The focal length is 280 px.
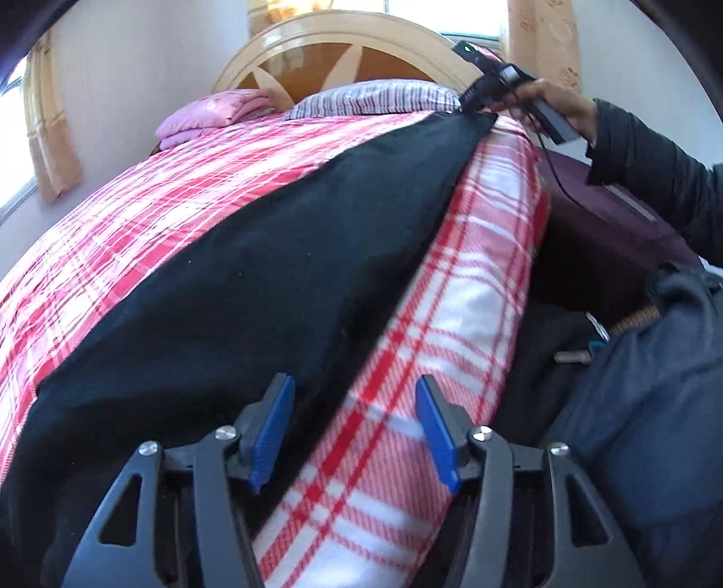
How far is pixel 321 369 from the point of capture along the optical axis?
128 mm

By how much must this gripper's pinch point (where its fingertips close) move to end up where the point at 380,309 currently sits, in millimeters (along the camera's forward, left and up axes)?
(24, -16, 34)

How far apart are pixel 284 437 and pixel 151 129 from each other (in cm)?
253.4

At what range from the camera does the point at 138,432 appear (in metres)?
0.097

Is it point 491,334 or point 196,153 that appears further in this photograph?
point 196,153

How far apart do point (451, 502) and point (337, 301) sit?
4.60 inches

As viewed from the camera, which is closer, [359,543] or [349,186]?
[359,543]

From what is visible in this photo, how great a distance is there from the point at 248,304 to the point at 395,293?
0.086 metres

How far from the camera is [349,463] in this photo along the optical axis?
10.5cm

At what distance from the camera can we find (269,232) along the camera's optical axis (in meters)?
0.192

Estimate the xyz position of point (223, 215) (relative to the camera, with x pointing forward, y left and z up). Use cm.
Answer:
(23.6, 12.4, 8.9)

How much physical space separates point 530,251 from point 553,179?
218 mm

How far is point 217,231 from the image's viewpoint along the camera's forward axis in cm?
19.0

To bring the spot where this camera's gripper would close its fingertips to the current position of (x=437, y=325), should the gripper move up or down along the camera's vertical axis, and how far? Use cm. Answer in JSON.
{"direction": "up", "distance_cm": 2.5}

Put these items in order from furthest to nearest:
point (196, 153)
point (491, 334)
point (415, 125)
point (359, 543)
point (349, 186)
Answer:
point (196, 153)
point (415, 125)
point (349, 186)
point (491, 334)
point (359, 543)

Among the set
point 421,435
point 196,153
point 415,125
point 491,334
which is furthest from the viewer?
point 196,153

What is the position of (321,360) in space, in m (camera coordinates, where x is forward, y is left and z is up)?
(0.131, 0.015, -0.025)

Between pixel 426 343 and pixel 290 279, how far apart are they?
86 mm

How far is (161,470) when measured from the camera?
0.183 ft

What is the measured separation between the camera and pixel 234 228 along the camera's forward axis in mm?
193

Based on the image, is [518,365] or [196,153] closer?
[518,365]

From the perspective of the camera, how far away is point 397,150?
26.3 centimetres

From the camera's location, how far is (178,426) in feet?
0.336

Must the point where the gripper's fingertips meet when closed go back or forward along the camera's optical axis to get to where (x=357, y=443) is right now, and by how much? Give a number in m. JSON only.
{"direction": "back", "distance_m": 0.020}

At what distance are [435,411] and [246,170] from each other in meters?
0.422

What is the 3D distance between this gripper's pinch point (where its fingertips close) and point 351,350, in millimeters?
15

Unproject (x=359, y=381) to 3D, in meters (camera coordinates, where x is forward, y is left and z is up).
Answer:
(0.130, -0.003, -0.035)
